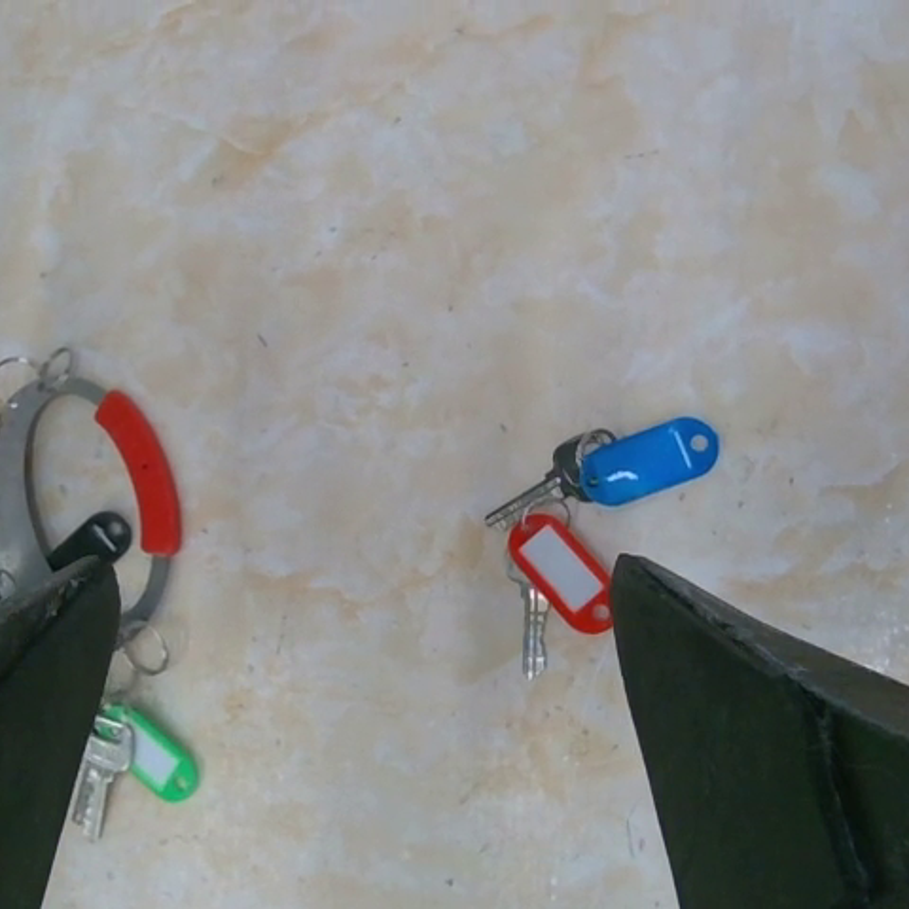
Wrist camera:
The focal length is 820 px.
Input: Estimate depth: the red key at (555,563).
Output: Approx. 29.7 cm
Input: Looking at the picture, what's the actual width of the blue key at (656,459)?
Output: Approx. 2.2 cm
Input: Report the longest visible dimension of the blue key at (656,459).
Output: Approx. 4.9 cm
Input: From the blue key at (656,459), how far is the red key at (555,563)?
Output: Approx. 5.1 cm
